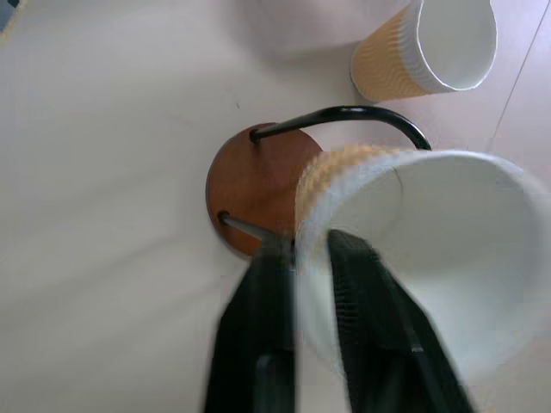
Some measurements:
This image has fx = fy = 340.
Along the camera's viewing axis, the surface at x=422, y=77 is 230 millimeters out.
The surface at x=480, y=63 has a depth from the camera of 237 millimeters.
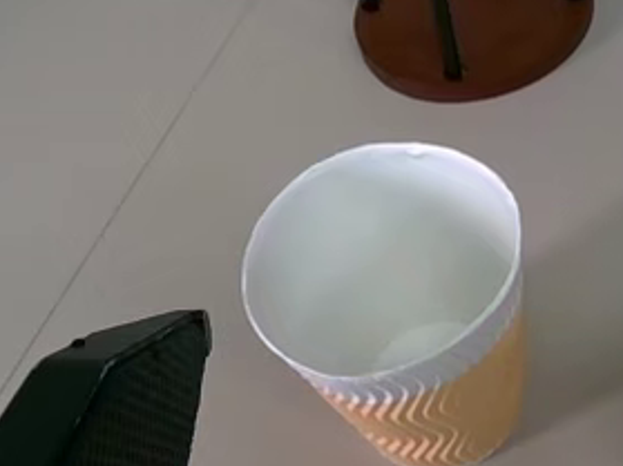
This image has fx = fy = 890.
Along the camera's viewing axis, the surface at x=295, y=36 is 413 millimeters out.
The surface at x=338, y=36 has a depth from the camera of 404 millimeters.
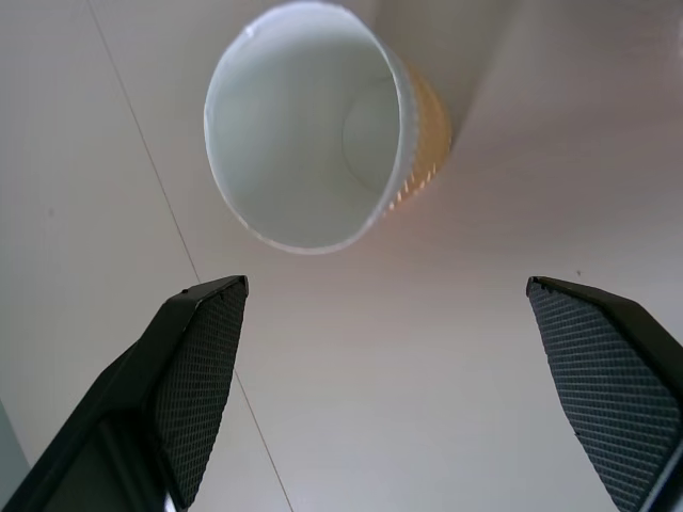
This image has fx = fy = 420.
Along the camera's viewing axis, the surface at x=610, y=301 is 78 millimeters out.
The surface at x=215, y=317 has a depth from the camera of 83 millimeters.
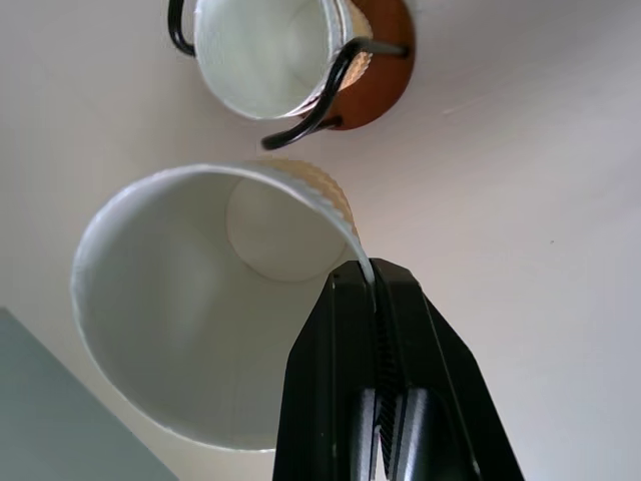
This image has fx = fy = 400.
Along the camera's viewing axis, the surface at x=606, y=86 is 239 millimeters out.
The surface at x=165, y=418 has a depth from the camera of 91 millimeters.
